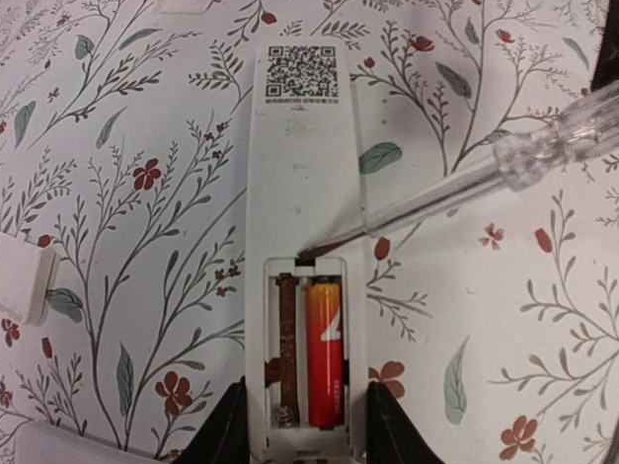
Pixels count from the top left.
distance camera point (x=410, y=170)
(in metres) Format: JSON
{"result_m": 0.125}

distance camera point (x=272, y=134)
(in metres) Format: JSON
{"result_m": 0.104}

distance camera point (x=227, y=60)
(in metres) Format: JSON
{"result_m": 0.144}

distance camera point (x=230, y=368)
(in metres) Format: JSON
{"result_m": 0.109}

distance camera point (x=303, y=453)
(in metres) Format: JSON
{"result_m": 0.086}

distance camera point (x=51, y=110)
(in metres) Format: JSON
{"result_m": 0.145}

